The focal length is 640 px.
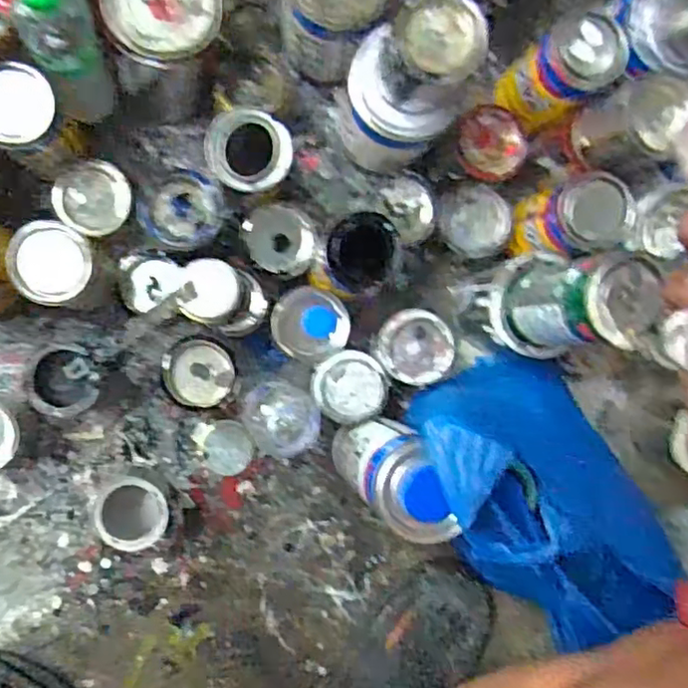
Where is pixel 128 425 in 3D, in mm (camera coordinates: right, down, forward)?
(-241, 91, 670)

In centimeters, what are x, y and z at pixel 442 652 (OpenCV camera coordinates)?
(9.6, 32.3, 67.2)

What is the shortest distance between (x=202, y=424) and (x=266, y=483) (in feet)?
0.316

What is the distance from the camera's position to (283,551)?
698 mm

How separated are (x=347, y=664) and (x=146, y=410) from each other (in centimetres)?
34.9

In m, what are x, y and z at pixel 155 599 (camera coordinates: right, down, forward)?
(-0.213, 0.285, 0.673)

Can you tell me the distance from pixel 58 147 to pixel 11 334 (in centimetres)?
19.9

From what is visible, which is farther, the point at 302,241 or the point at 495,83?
the point at 495,83

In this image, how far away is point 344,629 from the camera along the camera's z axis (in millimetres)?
709

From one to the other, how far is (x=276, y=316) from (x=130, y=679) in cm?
43.7

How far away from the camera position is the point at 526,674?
1.409 ft

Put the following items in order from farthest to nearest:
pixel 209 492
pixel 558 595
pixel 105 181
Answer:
pixel 209 492 > pixel 105 181 > pixel 558 595

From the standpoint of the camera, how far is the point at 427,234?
2.183 feet

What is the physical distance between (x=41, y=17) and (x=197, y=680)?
66.4 cm

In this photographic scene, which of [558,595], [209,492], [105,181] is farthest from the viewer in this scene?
[209,492]

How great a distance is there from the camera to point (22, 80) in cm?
51.6

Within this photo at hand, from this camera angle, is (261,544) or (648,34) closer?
(648,34)

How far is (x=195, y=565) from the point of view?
681 millimetres

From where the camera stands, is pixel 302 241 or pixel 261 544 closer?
pixel 302 241

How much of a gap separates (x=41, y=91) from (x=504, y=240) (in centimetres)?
46.1

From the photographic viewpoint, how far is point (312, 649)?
0.697 m

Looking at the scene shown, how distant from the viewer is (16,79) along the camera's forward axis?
514 millimetres

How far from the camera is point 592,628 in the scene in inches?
20.37
